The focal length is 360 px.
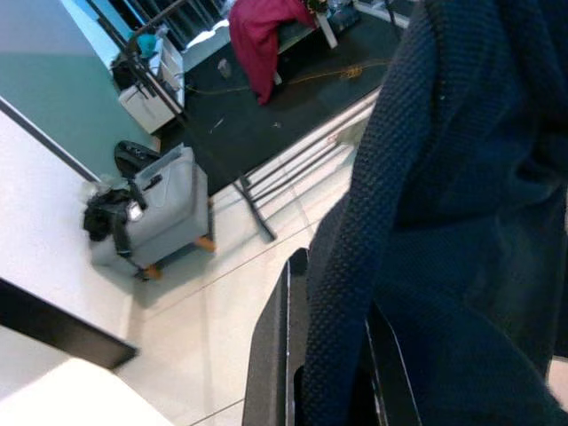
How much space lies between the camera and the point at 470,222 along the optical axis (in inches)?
3.75

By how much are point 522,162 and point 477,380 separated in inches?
2.22

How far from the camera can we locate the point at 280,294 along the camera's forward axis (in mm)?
79

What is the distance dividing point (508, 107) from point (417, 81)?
3.0 centimetres

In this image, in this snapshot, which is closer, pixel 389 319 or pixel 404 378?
pixel 404 378

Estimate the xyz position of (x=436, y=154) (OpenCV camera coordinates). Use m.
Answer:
(0.030, -0.012, 0.075)

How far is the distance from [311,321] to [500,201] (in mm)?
66

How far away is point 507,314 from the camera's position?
4.48 inches

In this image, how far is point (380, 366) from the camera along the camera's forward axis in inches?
2.44

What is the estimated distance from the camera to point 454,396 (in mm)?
90

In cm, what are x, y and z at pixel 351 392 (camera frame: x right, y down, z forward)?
(1.0, 3.0, 6.0)

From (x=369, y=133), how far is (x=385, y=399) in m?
0.04

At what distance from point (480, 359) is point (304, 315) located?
0.05m

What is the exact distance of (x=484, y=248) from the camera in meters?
0.10

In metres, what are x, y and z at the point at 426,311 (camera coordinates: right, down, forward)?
(0.034, 0.025, 0.091)

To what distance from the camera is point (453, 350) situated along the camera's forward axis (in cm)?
9.2

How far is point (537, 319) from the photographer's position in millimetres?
124

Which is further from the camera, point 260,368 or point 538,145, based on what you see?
point 538,145

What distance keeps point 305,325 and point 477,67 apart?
5.6 cm

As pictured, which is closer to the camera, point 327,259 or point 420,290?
point 327,259

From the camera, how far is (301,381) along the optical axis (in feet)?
0.20
